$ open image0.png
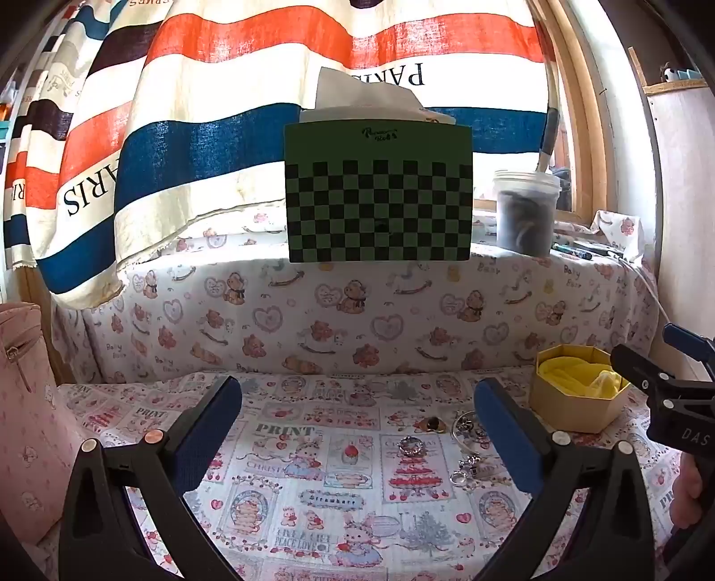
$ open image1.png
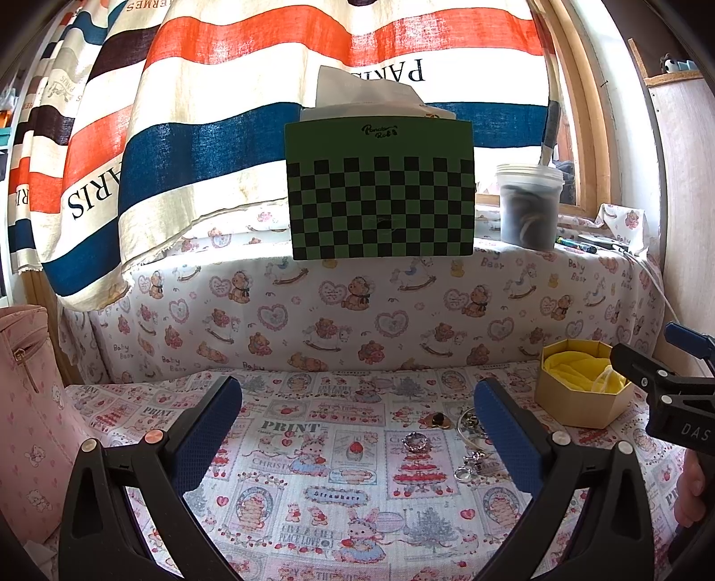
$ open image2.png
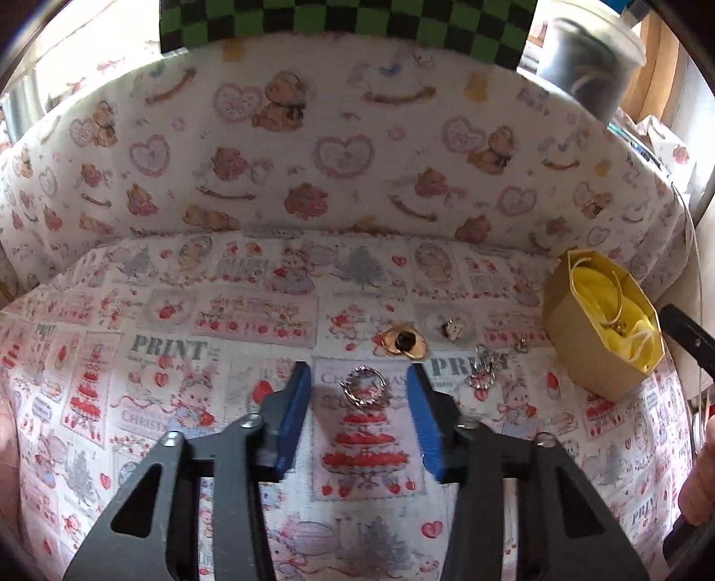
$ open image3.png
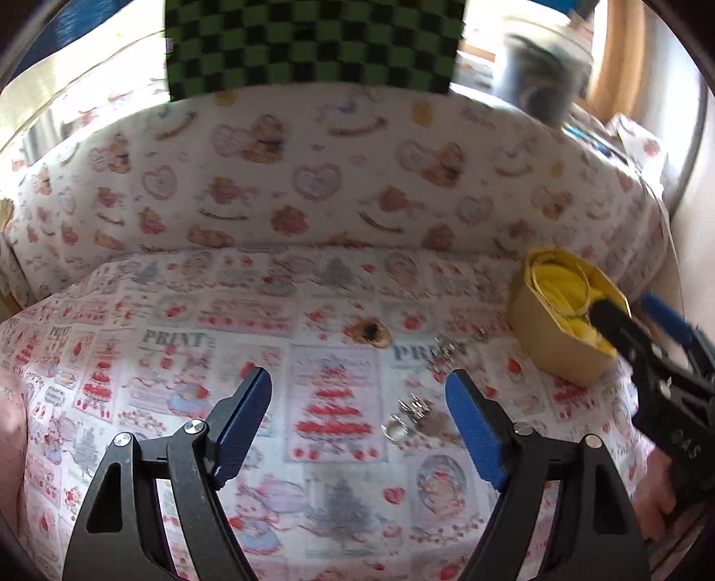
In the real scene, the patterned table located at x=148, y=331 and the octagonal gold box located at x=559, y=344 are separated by 286mm, point to point.
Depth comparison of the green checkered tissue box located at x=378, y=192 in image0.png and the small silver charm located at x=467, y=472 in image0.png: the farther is the green checkered tissue box.
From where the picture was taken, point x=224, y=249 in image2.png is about 174mm away.
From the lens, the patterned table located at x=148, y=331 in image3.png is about 155mm away.
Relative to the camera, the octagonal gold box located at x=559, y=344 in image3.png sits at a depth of 145mm.
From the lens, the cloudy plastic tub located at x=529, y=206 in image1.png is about 264mm away.
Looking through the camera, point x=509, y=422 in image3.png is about 73mm away.
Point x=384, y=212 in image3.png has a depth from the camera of 213mm.
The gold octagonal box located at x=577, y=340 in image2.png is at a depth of 137mm.
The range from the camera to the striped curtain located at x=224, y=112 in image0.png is 210mm.
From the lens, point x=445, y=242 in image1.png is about 242mm away.
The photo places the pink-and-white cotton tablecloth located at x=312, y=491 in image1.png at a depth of 158mm.
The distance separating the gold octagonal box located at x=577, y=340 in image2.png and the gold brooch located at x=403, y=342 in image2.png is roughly 121mm.
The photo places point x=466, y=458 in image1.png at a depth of 181mm.
